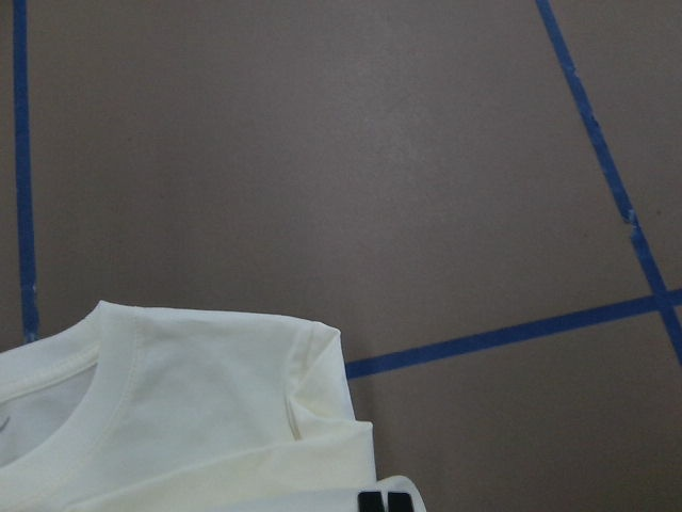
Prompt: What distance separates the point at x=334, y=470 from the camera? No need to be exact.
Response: Roughly 0.27 m

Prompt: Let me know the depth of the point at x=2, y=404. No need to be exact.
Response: Roughly 0.29 m

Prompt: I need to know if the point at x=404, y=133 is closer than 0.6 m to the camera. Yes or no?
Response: Yes

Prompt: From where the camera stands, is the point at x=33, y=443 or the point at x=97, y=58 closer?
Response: The point at x=33, y=443

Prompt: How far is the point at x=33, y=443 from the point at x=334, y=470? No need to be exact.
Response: Roughly 0.18 m

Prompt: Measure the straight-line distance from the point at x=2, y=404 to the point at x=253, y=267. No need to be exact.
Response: Roughly 0.17 m

